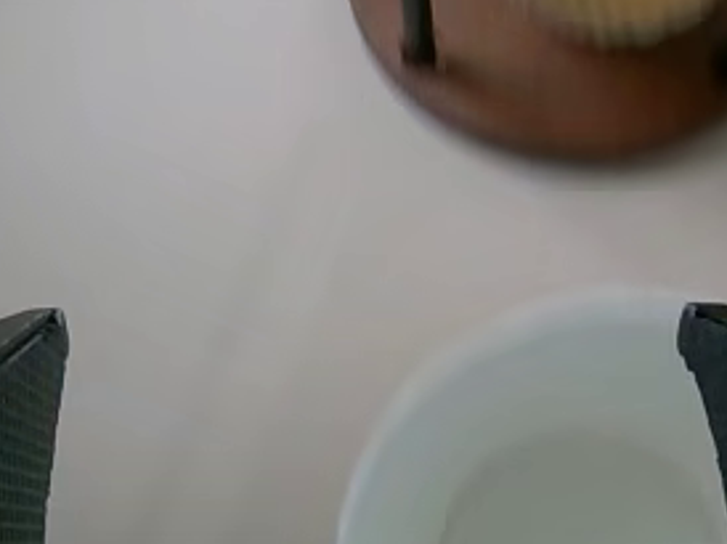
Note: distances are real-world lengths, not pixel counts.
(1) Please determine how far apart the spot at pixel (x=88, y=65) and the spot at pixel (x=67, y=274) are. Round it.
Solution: 5 cm.
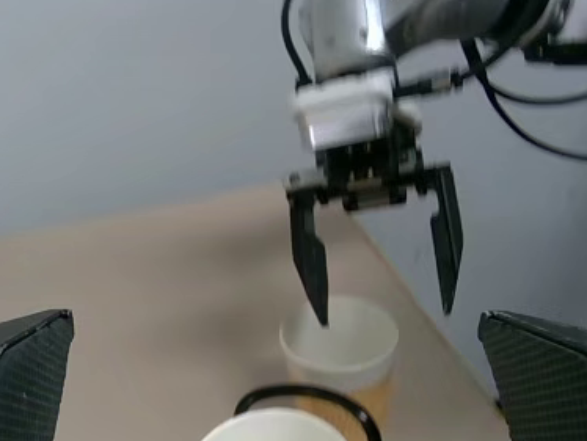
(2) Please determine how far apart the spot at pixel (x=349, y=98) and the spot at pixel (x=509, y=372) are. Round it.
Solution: 23 cm.
